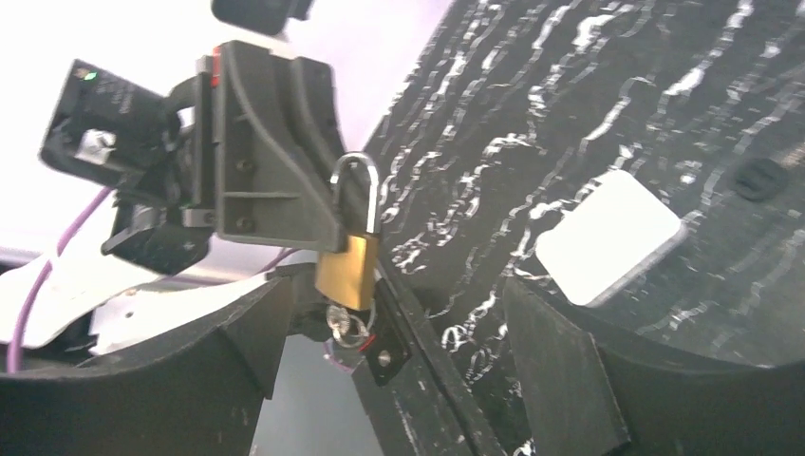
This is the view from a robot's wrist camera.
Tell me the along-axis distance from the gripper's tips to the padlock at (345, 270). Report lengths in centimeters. 1.6 cm
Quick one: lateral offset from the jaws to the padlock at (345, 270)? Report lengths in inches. Left 0.6 in
